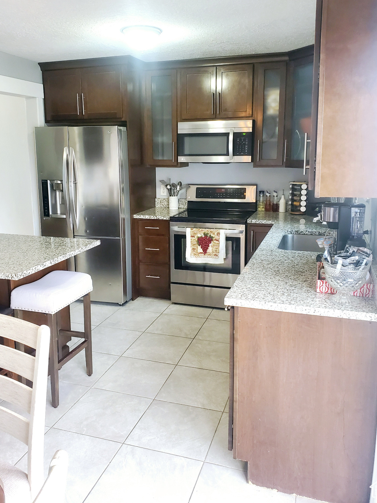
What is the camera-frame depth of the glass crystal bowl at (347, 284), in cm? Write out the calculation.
Edges: (323, 264), (371, 264)
Actual span across the view ≈ 19.3 cm
Apparent span = 371 - 323 = 48 px
Focal length ≈ 410 px
Distance from the camera = focal length × actual span / apparent span = 410 × 19.3 / 48 = 164.9 cm
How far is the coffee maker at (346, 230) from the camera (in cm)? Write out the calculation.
Edges: (338, 202), (338, 251)
Actual span across the view ≈ 25.0 cm
Apparent span = 251 - 202 = 49 px
Distance from the camera = focal length × actual span / apparent span = 410 × 25.0 / 49 = 209.2 cm
